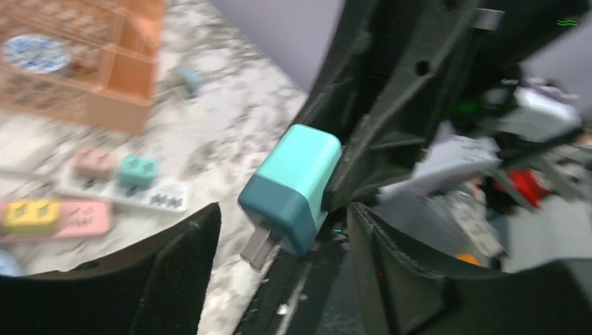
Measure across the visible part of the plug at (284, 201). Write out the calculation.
Actual size ≈ 6.7 cm
Opposite edges: (252, 267), (320, 130)
Apparent size = √((320 − 252)² + (267 − 130)²) = 153 px
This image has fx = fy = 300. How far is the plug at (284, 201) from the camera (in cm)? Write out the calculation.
Distance from the camera = focal length × actual size ÷ apparent size = 300 × 6.7 ÷ 153 = 13.1 cm
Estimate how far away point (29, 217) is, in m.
0.306
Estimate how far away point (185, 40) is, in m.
0.627
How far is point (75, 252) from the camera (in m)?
0.373
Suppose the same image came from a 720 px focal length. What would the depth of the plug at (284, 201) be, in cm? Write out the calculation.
Distance from the camera = focal length × actual size ÷ apparent size = 720 × 6.7 ÷ 153 = 31.5 cm
